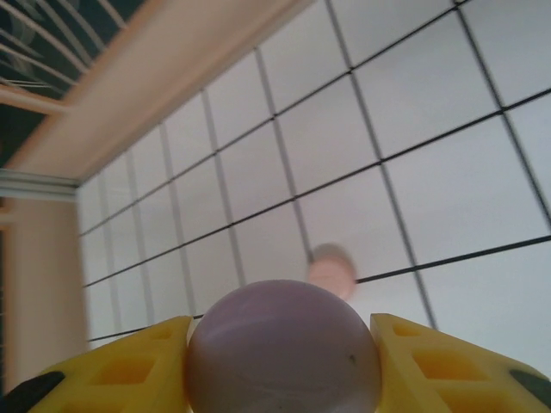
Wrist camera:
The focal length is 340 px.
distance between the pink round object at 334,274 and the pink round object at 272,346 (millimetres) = 247
